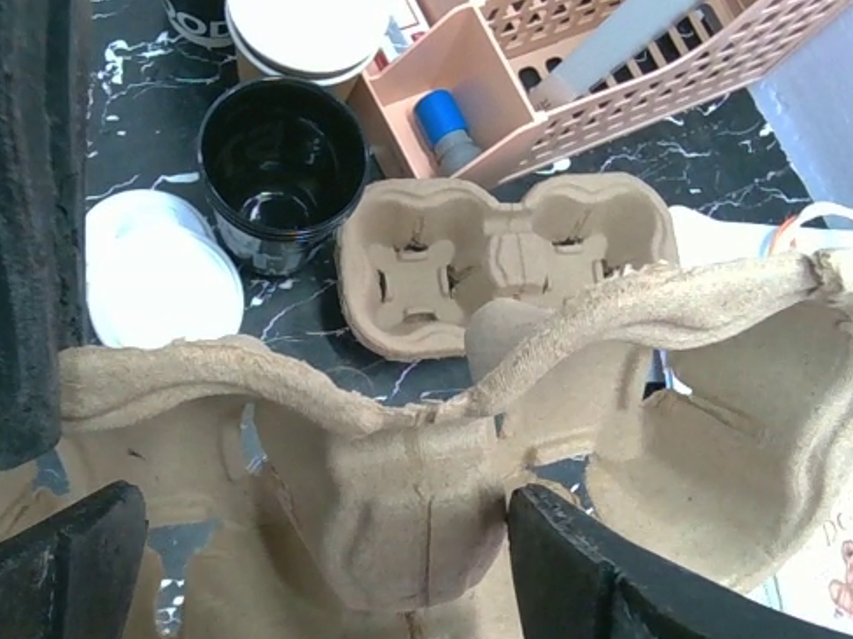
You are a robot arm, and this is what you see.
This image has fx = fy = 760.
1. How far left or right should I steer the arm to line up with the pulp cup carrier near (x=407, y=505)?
right: 1.6 cm
